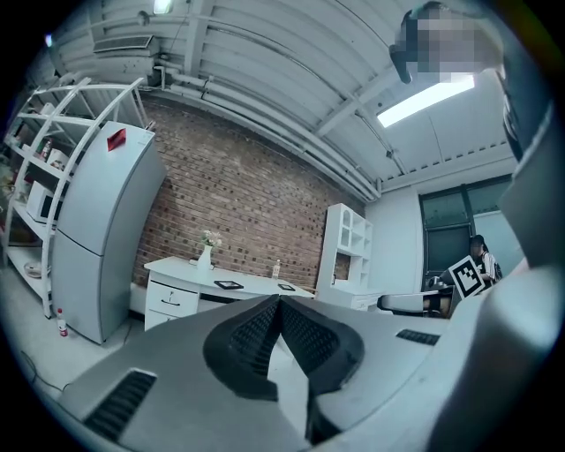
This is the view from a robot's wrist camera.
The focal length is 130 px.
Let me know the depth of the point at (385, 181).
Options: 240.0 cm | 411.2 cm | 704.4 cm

240.0 cm

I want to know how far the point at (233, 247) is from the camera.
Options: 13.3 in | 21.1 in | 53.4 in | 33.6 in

53.4 in

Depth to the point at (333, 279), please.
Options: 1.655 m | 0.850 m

1.655 m

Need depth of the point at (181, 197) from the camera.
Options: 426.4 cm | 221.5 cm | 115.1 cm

115.1 cm

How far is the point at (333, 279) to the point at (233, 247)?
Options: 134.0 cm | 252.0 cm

134.0 cm

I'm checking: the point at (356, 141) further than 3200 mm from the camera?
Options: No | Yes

No

